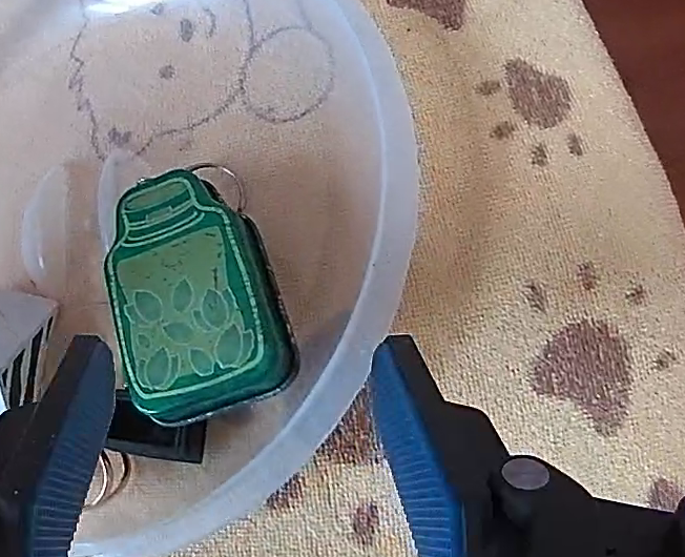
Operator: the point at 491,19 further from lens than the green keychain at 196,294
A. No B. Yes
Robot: B
